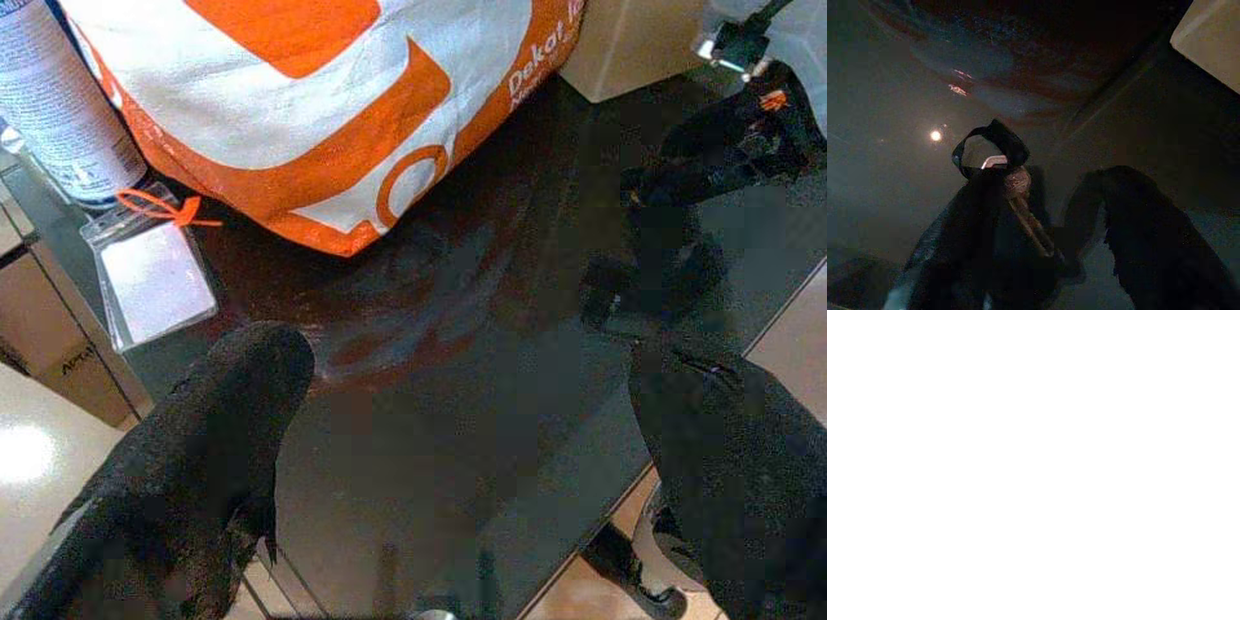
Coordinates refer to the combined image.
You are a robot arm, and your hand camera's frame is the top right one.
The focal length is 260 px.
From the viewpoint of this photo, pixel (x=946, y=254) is 6 centimetres away.
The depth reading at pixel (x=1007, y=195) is 9 centimetres.
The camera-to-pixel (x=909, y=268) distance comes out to 6 centimetres.
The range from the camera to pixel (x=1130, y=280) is 7 centimetres.
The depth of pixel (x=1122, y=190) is 8 centimetres.
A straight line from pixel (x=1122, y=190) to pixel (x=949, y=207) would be 5 centimetres long.
